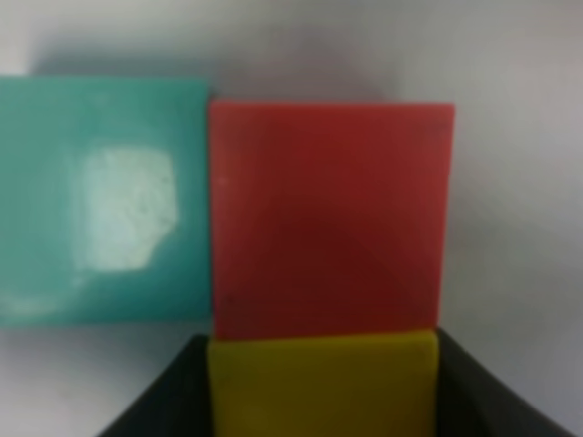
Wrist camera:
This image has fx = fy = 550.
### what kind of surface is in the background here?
it's a plain, smooth-looking pale grey surface.

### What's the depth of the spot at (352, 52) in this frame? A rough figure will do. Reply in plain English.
Somewhere near 120 mm.

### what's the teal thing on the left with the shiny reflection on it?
it looks like a glossy toy block.

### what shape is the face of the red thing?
roughly square

